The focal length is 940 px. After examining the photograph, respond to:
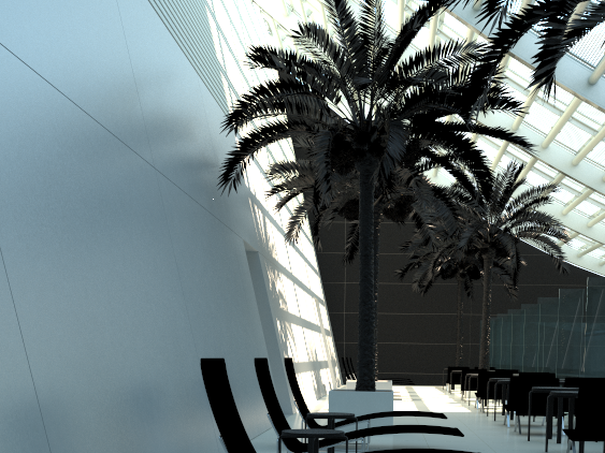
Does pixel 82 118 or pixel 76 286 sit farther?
pixel 82 118

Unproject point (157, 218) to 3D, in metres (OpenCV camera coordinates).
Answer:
(-1.53, -0.06, 10.38)

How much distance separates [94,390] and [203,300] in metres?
5.17

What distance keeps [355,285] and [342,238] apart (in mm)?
1957

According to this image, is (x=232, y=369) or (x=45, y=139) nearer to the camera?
(x=45, y=139)

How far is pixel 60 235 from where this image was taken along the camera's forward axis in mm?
6960

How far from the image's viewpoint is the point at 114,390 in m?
7.19

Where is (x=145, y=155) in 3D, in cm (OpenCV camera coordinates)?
(-166, -71, 1061)

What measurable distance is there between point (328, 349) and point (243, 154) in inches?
798

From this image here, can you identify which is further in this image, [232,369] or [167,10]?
[167,10]

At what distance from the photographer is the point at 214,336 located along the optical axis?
11964mm

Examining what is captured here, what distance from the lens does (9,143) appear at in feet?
21.2

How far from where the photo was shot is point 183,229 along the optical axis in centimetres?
1169

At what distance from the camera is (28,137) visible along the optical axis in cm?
687

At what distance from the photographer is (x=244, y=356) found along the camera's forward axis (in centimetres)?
1402

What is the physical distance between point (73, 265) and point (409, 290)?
32.9m

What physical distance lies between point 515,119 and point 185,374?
60.9 ft

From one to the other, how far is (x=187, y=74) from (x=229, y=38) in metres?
8.44

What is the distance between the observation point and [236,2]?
27.8 metres

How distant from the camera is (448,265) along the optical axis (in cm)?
3574

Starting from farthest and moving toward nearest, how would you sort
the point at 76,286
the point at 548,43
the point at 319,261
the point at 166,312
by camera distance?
the point at 319,261, the point at 166,312, the point at 548,43, the point at 76,286

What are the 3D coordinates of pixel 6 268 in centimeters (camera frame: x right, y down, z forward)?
(-175, 26, 577)

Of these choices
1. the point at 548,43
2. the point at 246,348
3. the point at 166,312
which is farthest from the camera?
the point at 246,348
